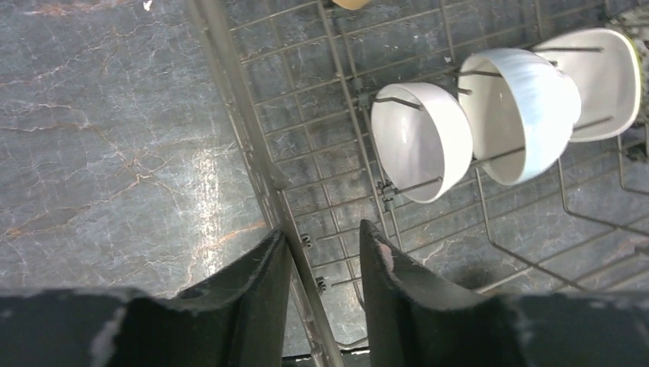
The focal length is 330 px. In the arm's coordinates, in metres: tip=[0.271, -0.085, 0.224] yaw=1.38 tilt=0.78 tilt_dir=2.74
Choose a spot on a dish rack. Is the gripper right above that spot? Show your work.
Dish rack: pixel (323, 186)
Where the gripper would land: (286, 178)
Gap right in the picture ≈ 0.041 m
Gap up in the picture ≈ -0.010 m
Picture right, in the arm's axes = (cos(yaw), sin(yaw)) = (cos(1.38), sin(1.38)) = (0.190, 0.982)
Picture up, in the arm's axes = (-sin(yaw), cos(yaw)) = (-0.982, 0.190)
Move = gap right × picture right + gap up × picture up = 0.041 × (0.190, 0.982) + (-0.010) × (-0.982, 0.190) = (0.018, 0.038) m
Goal = tip + move = (0.271, -0.085) + (0.018, 0.038) = (0.289, -0.047) m
Distance to move = √(0.018² + 0.038²) = 0.042 m
Lined up (within 0.02 m)? 0.042 ≥ 0.02, so no
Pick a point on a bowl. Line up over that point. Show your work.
Bowl: pixel (422, 137)
Where the gripper would land: (286, 178)
Gap right in the picture ≈ 0.117 m
Gap up in the picture ≈ 0.043 m
Picture right, in the arm's axes = (cos(yaw), sin(yaw)) = (cos(1.38), sin(1.38)) = (0.190, 0.982)
Picture up, in the arm's axes = (-sin(yaw), cos(yaw)) = (-0.982, 0.190)
Move = gap right × picture right + gap up × picture up = 0.117 × (0.190, 0.982) + 0.043 × (-0.982, 0.190) = (-0.020, 0.123) m
Goal = tip + move = (0.271, -0.085) + (-0.020, 0.123) = (0.251, 0.038) m
Distance to move = √((-0.020)² + 0.123²) = 0.125 m
Already lined up (within 0.02 m)? 0.125 ≥ 0.02, so no
